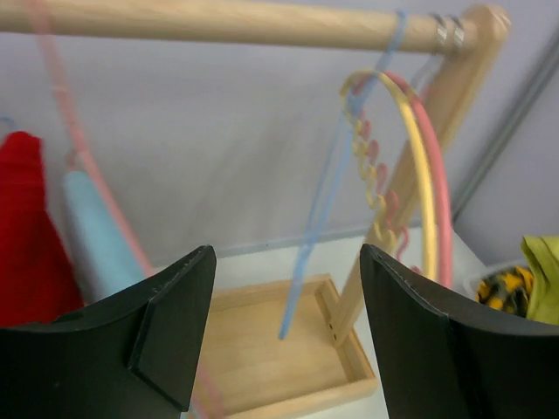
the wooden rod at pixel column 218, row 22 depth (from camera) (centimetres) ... 22.1
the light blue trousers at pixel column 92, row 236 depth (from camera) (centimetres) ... 34.0
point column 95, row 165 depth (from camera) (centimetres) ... 56.9
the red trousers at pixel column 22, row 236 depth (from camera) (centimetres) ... 38.2
